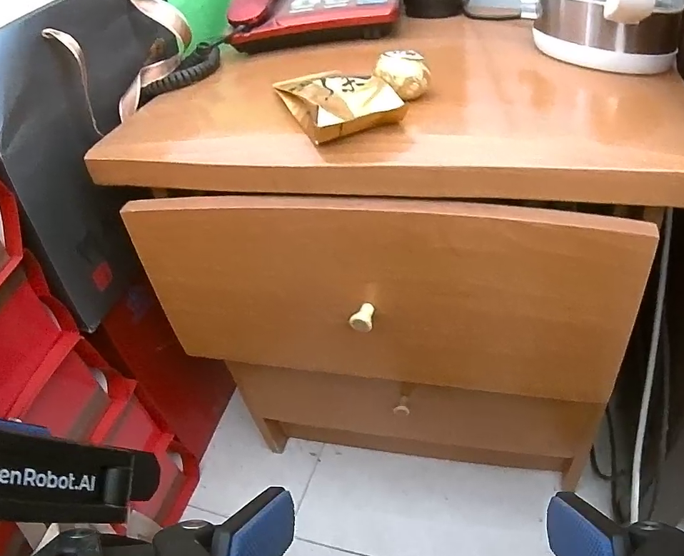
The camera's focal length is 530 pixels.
Query: depth of the gold packet
(in inches) No need to be exact. Write numbers in words.
Result: fourteen inches
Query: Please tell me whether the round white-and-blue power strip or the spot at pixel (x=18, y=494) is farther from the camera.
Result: not in view
